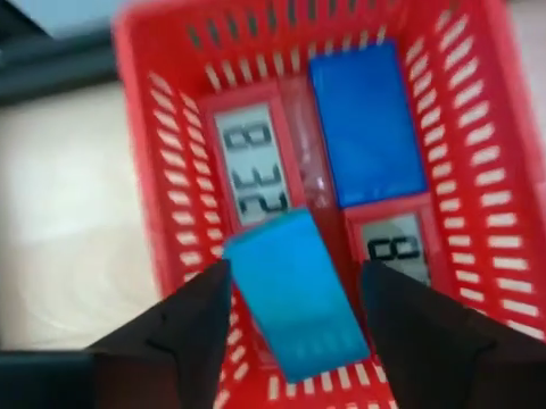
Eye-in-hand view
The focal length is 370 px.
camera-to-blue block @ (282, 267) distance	13 centimeters
